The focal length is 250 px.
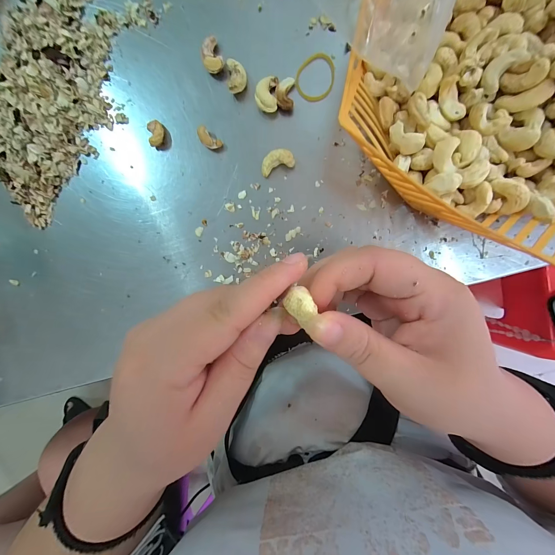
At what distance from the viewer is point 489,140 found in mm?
176

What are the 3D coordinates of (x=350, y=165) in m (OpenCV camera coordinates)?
(0.059, -0.092, 0.206)

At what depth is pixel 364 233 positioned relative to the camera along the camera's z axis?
20.9cm

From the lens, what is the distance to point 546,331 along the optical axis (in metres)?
0.41

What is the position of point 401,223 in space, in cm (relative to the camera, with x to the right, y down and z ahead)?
(10.1, -4.4, 20.6)

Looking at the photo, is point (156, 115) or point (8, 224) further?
point (8, 224)

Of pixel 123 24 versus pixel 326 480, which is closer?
pixel 326 480

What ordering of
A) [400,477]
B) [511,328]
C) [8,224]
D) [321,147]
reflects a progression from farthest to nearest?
1. [511,328]
2. [8,224]
3. [321,147]
4. [400,477]

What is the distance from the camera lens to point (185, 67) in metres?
0.21

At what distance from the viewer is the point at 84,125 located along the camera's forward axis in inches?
8.78

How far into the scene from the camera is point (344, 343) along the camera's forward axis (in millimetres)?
106

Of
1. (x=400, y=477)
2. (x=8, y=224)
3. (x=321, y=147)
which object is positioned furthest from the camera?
(x=8, y=224)

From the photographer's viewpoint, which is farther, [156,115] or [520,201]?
[156,115]

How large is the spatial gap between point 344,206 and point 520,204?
11.3 cm

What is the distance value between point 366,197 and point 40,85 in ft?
0.95

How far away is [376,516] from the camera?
140 millimetres

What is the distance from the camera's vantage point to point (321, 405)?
0.24 meters

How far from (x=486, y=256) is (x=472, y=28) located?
16.0cm

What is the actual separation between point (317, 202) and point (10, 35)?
29.8 centimetres

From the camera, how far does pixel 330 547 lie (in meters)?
0.13

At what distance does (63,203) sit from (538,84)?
14.79 inches

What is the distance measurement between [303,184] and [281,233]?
4.4 cm

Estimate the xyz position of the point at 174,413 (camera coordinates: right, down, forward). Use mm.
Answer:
(-40, 52, 98)
